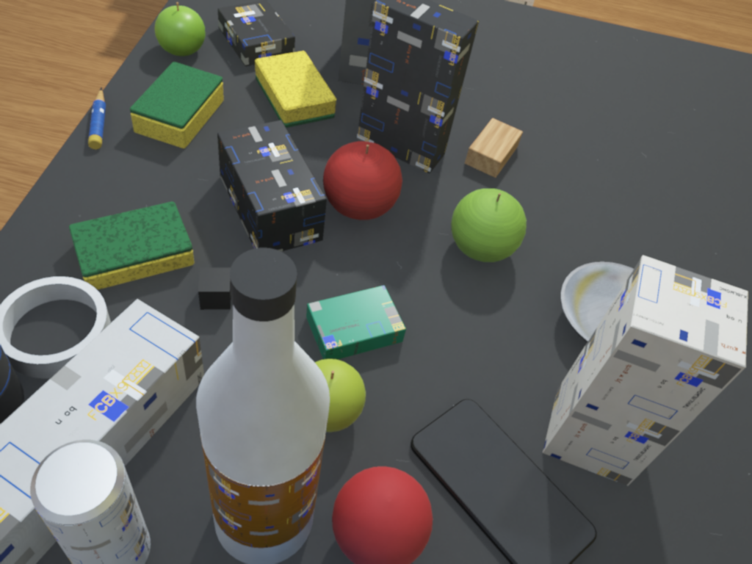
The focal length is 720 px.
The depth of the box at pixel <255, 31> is 90.5 cm.
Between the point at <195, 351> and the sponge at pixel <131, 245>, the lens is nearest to the point at <195, 351>.
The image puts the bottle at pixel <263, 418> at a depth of 37.7 cm.
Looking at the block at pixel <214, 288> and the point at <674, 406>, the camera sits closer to the point at <674, 406>.
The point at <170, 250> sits 67.4 cm from the camera.
